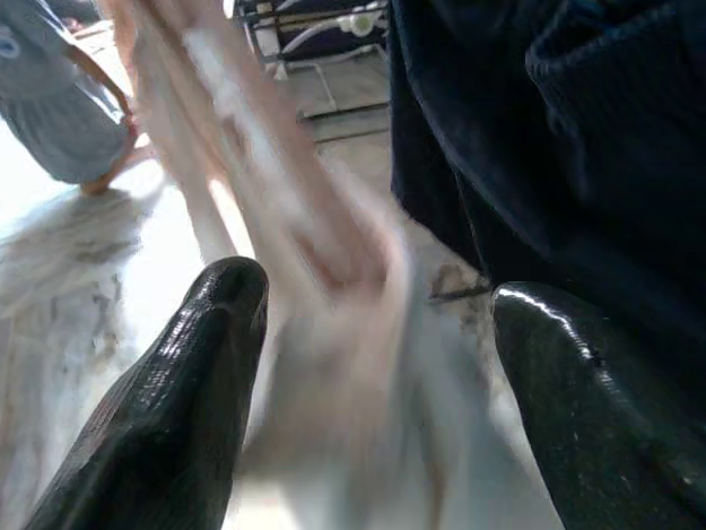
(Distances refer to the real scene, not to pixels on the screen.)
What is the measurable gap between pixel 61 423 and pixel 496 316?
3.273 ft

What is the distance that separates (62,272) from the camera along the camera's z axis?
1.086 metres

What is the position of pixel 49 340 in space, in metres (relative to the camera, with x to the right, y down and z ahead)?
(-0.639, 0.159, 0.968)

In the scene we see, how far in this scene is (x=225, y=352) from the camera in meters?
0.068

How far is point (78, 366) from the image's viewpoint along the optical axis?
927mm

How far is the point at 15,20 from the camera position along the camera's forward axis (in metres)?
0.974

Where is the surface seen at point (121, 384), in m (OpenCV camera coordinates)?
(-0.031, 0.016, 0.062)

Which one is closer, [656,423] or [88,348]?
[656,423]

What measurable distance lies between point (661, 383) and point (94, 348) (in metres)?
1.066

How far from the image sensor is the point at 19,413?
2.889 feet

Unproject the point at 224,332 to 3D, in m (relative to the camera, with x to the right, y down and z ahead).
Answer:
(-0.019, 0.010, 0.069)

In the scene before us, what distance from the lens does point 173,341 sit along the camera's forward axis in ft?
0.219

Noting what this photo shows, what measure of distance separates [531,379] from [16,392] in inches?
43.29

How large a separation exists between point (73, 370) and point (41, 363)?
0.256 ft

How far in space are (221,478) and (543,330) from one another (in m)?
0.058

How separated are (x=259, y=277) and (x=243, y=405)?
2.5cm

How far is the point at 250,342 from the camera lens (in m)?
0.082

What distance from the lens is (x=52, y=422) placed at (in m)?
0.865

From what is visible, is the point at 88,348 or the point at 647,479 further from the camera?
the point at 88,348

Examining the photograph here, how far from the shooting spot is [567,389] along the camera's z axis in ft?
0.234
